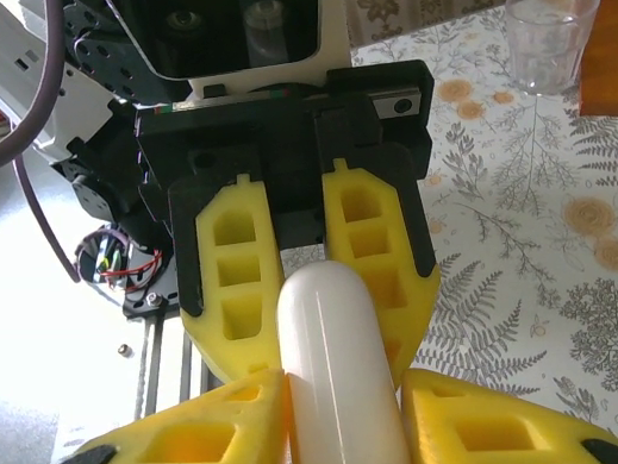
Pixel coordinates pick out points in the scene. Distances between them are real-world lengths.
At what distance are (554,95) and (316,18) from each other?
1.513 ft

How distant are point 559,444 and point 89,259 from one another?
53.2 centimetres

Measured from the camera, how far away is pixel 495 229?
15.62 inches

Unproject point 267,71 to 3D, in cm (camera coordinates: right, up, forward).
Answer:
(-1.3, 5.1, 14.8)

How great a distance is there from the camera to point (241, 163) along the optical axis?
132 millimetres

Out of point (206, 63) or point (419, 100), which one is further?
point (419, 100)

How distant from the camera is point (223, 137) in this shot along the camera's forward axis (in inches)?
5.60

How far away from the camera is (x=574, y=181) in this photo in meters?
0.402

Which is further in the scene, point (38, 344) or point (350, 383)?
point (38, 344)

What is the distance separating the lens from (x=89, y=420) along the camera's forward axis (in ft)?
1.323

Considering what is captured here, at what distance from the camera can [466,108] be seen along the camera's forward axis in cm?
49.5

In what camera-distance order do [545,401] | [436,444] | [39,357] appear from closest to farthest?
1. [436,444]
2. [545,401]
3. [39,357]

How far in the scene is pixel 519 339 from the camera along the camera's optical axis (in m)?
0.337

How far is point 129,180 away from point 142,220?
2.17 inches

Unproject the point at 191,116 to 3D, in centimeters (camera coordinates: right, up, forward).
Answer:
(-3.5, 3.5, 14.1)

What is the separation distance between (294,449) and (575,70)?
0.508 m

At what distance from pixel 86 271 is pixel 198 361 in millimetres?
186

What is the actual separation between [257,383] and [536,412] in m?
0.047

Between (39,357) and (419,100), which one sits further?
(39,357)

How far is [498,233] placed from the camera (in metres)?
0.394

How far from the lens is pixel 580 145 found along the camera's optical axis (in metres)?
0.423

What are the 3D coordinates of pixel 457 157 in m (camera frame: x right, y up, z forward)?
(0.150, 0.075, 0.458)

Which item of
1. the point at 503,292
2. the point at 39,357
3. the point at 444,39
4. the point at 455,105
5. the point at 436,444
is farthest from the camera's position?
the point at 444,39
